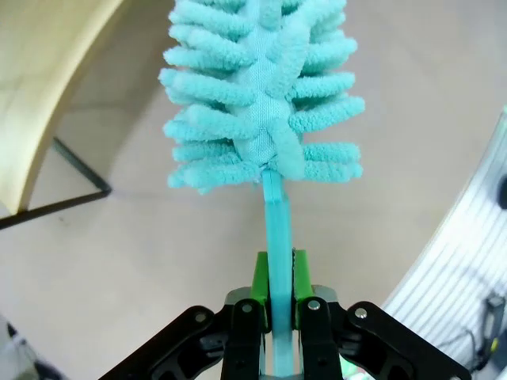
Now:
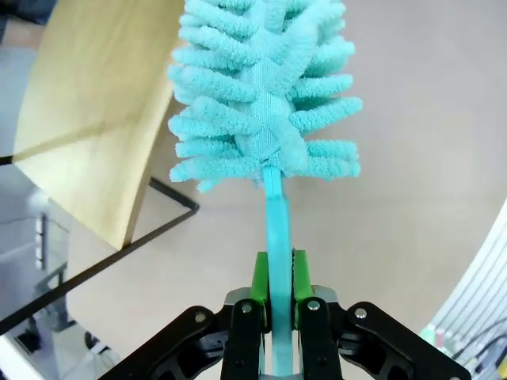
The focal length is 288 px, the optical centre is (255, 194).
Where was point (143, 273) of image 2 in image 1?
[52, 255]
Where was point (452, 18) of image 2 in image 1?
[410, 32]
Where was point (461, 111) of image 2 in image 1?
[404, 124]
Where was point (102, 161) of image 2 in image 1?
[12, 115]
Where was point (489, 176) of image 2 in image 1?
[428, 196]
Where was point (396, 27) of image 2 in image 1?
[348, 31]
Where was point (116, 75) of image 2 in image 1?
[45, 28]
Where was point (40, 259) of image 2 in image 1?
out of view
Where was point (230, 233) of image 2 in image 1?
[140, 222]
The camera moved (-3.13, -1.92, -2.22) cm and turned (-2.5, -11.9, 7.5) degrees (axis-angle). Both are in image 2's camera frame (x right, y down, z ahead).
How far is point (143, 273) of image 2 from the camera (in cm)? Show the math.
In image 1: (52, 255)
Lens distortion: too large to triangulate
Estimated depth ≈ 42.9 cm
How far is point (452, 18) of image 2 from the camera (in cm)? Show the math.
In image 1: (410, 32)
Lens distortion: too large to triangulate
Estimated depth ≈ 25.6 cm
